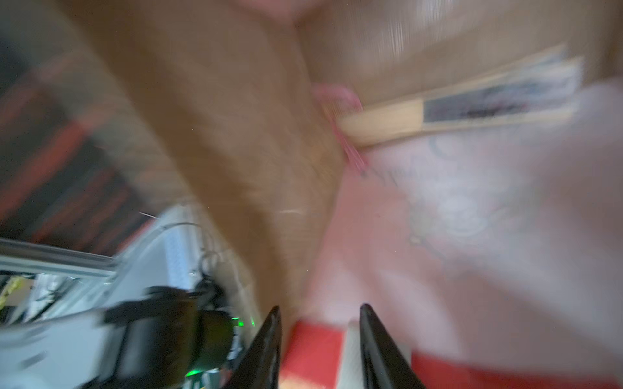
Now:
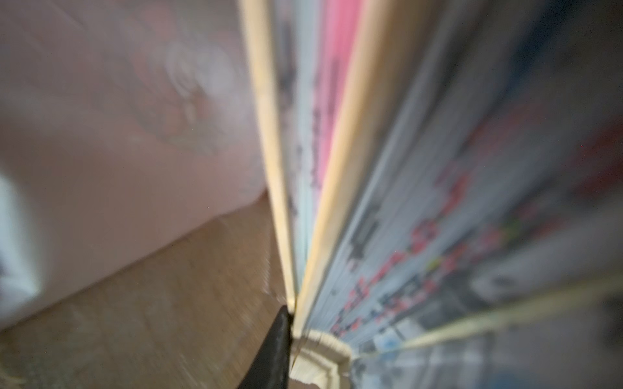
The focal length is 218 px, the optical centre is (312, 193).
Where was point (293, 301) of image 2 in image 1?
moved
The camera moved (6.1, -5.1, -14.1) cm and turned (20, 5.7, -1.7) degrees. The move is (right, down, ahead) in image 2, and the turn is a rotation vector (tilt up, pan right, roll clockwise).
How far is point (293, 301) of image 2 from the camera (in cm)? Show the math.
In image 1: it moved, so can't triangulate
Depth by eye ≈ 10.1 cm
